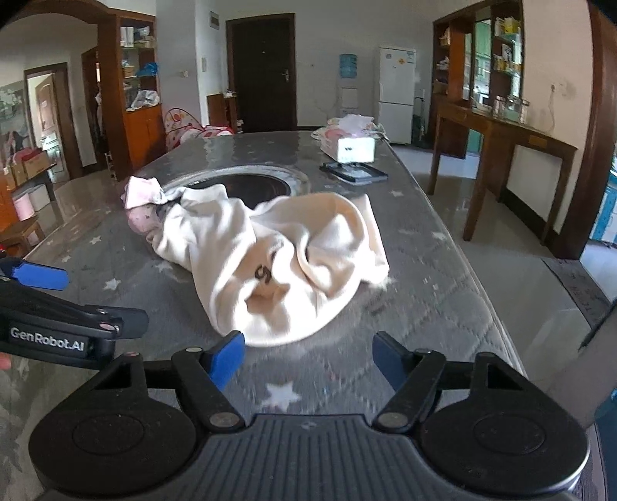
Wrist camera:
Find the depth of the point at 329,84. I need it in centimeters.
362.6 cm
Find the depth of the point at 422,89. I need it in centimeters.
339.4 cm
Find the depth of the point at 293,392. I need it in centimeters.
17.8 cm
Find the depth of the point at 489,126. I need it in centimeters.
119.2 cm
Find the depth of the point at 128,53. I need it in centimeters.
221.2 cm
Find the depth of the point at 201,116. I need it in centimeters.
318.0 cm
